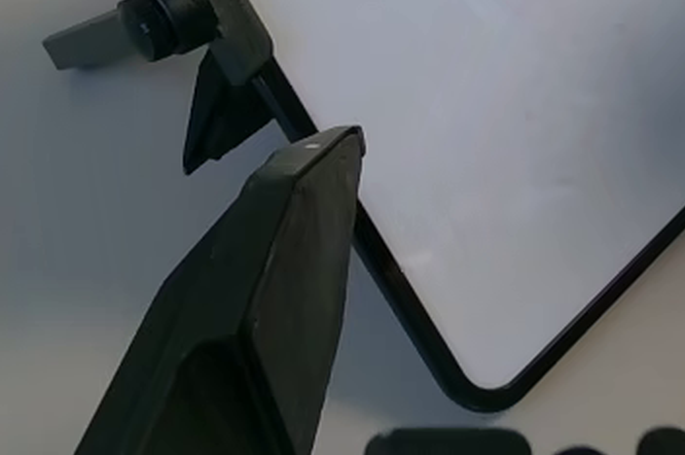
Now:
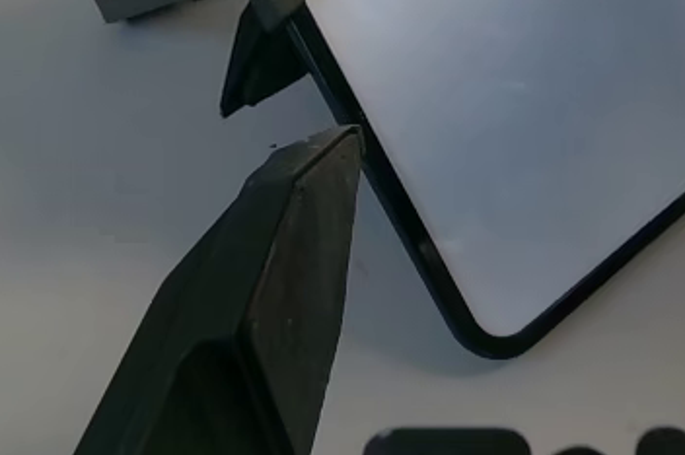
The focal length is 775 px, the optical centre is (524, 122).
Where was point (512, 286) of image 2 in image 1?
[502, 335]
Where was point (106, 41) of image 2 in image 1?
[58, 92]
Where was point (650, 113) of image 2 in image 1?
[633, 143]
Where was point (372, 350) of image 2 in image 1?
[358, 408]
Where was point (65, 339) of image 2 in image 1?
[28, 417]
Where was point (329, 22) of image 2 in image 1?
[299, 73]
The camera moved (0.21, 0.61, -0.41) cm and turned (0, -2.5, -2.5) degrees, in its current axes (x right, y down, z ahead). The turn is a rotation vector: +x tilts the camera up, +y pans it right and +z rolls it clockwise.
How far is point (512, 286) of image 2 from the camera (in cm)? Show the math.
In image 1: (502, 335)
Lens distortion: small
Corrected for the turn = (502, 335) rotated by (0, 2.5, 2.5) degrees = (527, 334)
Disparity in y = 334 - 286 = 48 px
Pixels from centre = 334 - 122 = 212 px
Depth = (focal length * move down - pixels from centre * move ahead) / disparity = (775 * 0.61 - 212 * (-0.41)) / 48 = (472.75 - (-86.92)) / 48 = 559.67 / 48 = 11.7 cm
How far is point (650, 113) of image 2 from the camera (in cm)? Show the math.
In image 1: (633, 143)
Lens distortion: small
Corrected for the turn = (633, 143) rotated by (0, 2.5, 2.5) degrees = (667, 149)
Disparity in y = 149 - 113 = 36 px
Pixels from centre = 149 - 122 = 27 px
Depth = (focal length * move down - pixels from centre * move ahead) / disparity = (775 * 0.61 - 27 * (-0.41)) / 36 = (472.75 - (-11.07)) / 36 = 483.82 / 36 = 13.4 cm
